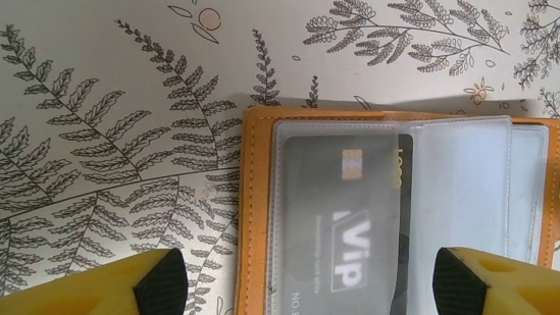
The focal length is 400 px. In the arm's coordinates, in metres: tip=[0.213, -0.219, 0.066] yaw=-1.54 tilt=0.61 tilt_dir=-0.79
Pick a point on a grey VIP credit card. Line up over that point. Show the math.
Grey VIP credit card: at (337, 222)
Spot straight below the gripper: (250, 217)
Offset right in the image ≈ 0.032 m
Offset up in the image ≈ -0.006 m
Image right, in the arm's axes = (cos(yaw), sin(yaw)) = (cos(-1.54), sin(-1.54)) = (0.031, -1.000)
Image up, in the arm's axes = (-sin(yaw), cos(yaw)) = (1.000, 0.031)
Move = offset right · image right + offset up · image up = 0.032 · (0.031, -1.000) + (-0.006) · (1.000, 0.031) = (-0.005, -0.032) m
Goal = tip + move = (0.213, -0.219) + (-0.005, -0.032) = (0.208, -0.251) m
Length of the move = √((-0.005)² + (-0.032)²) = 0.032 m
Already lined up (within 0.02 m)? 0.032 ≥ 0.02, so no
